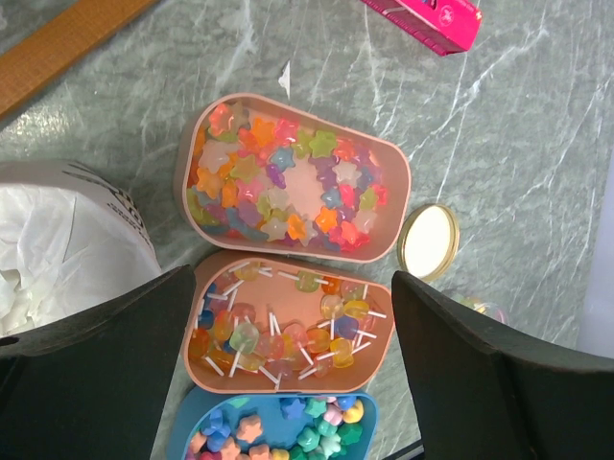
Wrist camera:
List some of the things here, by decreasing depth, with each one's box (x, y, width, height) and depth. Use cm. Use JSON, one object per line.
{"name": "round gold lid", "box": [397, 204, 63, 78], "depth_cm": 41.4}
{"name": "blue plastic container", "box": [167, 387, 212, 73], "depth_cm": 35.1}
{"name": "orange plastic container", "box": [181, 251, 213, 142], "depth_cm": 32.9}
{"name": "orange plastic container", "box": [174, 93, 237, 170], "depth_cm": 32.6}
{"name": "pink box", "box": [362, 0, 120, 56], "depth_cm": 32.4}
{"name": "opaque star bead", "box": [316, 206, 21, 27], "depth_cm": 32.2}
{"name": "opaque star bead", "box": [321, 188, 21, 21], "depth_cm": 32.1}
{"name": "opaque star bead", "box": [333, 161, 29, 27], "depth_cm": 31.7}
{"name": "opaque star bead", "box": [237, 415, 26, 29], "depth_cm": 31.5}
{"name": "opaque star bead", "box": [309, 130, 29, 28], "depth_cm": 30.2}
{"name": "opaque star bead", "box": [287, 214, 19, 26], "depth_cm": 29.9}
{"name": "opaque star bead", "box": [292, 129, 22, 30], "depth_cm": 29.7}
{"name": "opaque star bead", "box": [270, 148, 25, 24], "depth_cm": 28.9}
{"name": "opaque star bead", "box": [260, 218, 28, 24], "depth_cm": 28.8}
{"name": "opaque star bead", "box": [274, 119, 24, 28], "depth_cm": 28.5}
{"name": "opaque star bead", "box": [251, 118, 24, 29], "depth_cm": 27.3}
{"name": "opaque star bead", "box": [230, 155, 30, 28], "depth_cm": 26.8}
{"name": "opaque star bead", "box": [197, 168, 26, 30], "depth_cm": 24.9}
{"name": "brown wooden strip", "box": [0, 0, 159, 119], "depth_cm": 19.4}
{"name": "white plastic bag", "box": [0, 161, 161, 175], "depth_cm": 14.3}

